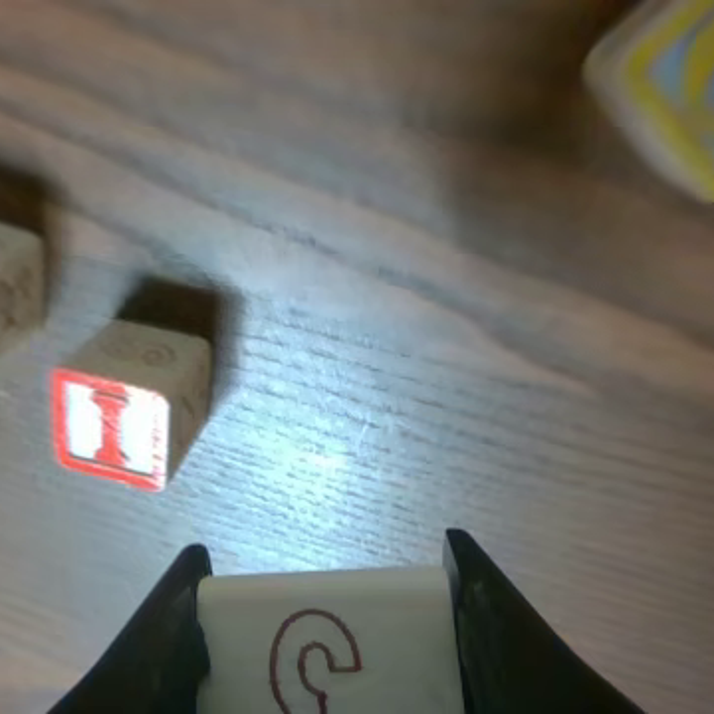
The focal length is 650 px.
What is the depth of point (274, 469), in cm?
18.9
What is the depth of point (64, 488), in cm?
21.1
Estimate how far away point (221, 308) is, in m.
0.170
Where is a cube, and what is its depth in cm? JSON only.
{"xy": [131, 385], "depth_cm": 15.0}
